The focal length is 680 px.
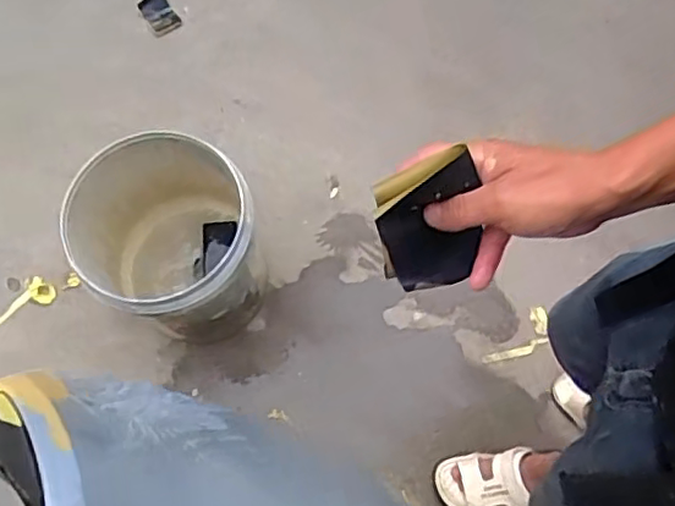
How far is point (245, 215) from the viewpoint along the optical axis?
1.12 metres

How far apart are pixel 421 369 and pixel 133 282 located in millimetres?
572

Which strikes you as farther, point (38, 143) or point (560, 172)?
point (38, 143)

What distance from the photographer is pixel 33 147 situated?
150.8 cm

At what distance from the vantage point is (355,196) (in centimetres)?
141.5

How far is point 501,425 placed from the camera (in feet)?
4.37

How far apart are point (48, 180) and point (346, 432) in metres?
0.85

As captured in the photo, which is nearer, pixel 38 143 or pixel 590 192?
pixel 590 192

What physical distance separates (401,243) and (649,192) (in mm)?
155

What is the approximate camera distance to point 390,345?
135.2cm

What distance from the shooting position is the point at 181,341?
1360 millimetres

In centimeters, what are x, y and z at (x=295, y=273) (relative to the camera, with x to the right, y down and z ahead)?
(-8.6, 4.1, 138.9)

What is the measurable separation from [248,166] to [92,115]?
0.38 metres

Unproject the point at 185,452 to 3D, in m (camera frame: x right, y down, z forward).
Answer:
(-0.122, 0.161, 0.550)

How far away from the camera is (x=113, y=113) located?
1.52m

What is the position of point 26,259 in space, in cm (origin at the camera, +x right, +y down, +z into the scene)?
(-66.0, 1.4, 145.1)

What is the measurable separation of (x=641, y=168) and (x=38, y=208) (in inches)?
54.09

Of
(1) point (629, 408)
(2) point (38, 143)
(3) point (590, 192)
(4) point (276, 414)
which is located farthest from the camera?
(2) point (38, 143)

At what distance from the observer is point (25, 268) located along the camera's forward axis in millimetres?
1445

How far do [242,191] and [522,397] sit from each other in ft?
2.24

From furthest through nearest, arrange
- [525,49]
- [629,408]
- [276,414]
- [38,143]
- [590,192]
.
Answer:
[525,49] > [38,143] > [276,414] > [629,408] > [590,192]

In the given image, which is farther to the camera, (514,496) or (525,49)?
(525,49)

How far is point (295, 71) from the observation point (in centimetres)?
170.6
